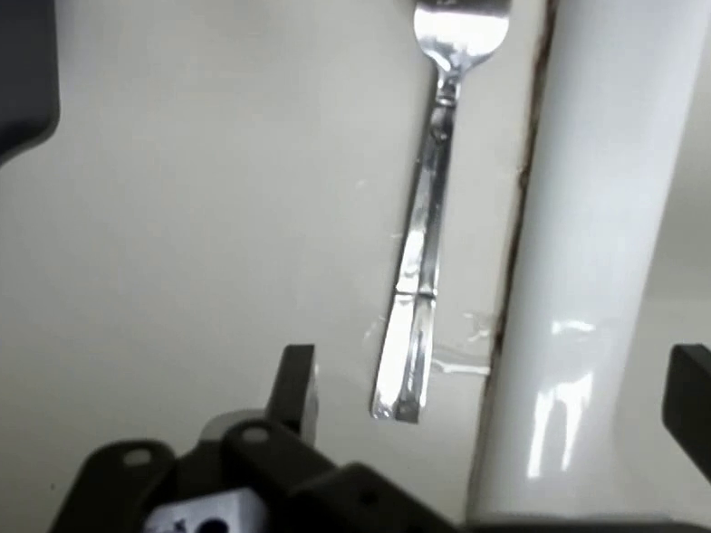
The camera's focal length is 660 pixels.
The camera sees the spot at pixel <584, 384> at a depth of 9 in.
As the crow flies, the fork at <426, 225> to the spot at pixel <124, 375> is 5 in.
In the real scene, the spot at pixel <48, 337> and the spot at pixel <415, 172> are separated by 6 in, point to point.
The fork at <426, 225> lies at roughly 9 in from the camera.
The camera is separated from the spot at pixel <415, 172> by 9 in.
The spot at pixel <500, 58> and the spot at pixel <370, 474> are 6 in apart.
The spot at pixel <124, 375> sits 10 in from the camera.
